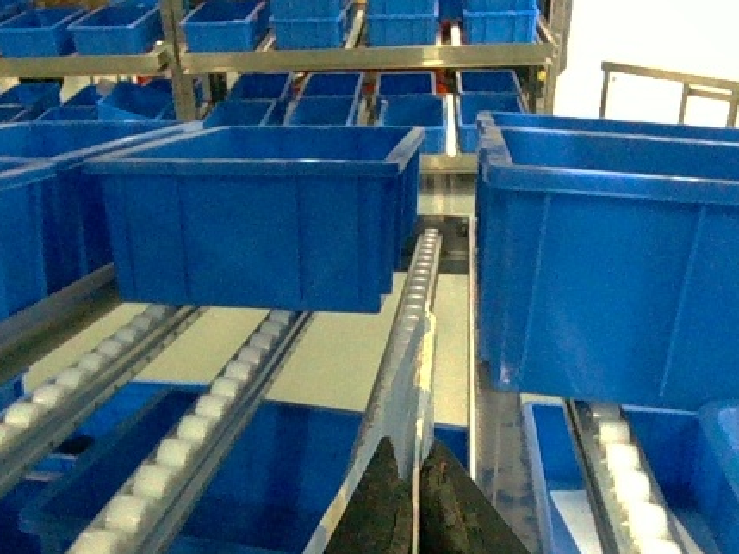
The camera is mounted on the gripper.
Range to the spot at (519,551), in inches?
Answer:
2.9
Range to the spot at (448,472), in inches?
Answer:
3.4
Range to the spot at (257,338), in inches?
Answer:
27.1
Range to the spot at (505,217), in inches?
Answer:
17.4
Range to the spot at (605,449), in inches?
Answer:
17.7
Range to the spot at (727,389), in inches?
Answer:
18.3
